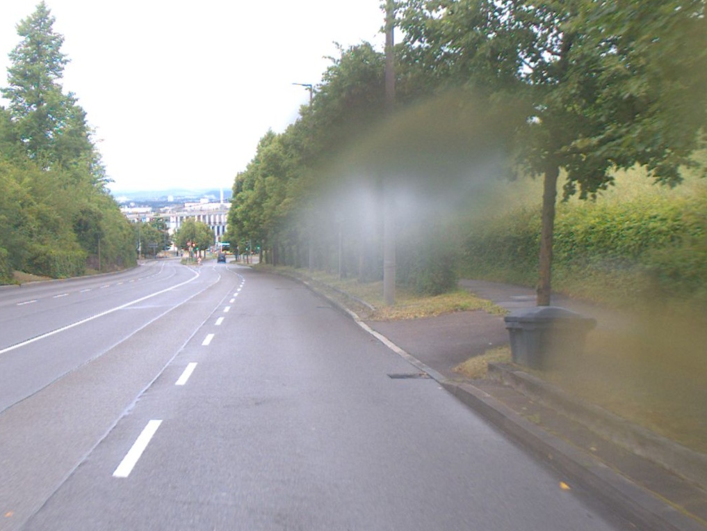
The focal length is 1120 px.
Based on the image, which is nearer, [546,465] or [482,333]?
[546,465]

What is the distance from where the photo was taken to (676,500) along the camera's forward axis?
6629mm

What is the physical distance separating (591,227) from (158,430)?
18192mm

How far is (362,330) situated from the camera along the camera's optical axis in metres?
24.1

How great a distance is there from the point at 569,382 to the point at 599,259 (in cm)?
1541

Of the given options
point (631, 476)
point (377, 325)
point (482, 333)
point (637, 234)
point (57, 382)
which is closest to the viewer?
point (631, 476)

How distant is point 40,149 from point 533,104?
65.2 m

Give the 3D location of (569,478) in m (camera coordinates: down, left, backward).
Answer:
(1.43, -1.52, -8.03)

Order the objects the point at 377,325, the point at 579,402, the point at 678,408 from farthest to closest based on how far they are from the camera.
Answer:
the point at 377,325, the point at 579,402, the point at 678,408

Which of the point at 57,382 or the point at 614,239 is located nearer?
the point at 57,382

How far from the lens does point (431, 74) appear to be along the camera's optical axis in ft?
49.7

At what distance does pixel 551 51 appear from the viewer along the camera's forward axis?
14588mm

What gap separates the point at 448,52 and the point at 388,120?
1157cm

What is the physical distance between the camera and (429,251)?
29.0 meters

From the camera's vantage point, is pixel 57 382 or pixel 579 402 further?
pixel 57 382

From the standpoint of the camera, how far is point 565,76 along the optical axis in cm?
1476

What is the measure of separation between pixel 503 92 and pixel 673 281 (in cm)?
316

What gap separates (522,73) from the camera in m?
15.0

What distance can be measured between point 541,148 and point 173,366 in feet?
19.4

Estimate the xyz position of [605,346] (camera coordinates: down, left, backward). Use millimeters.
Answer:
(991, -3258, -14749)

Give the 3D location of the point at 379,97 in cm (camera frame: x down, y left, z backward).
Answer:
(-464, -75, -3244)

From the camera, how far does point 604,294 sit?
2557 cm

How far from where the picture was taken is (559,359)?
40.8ft
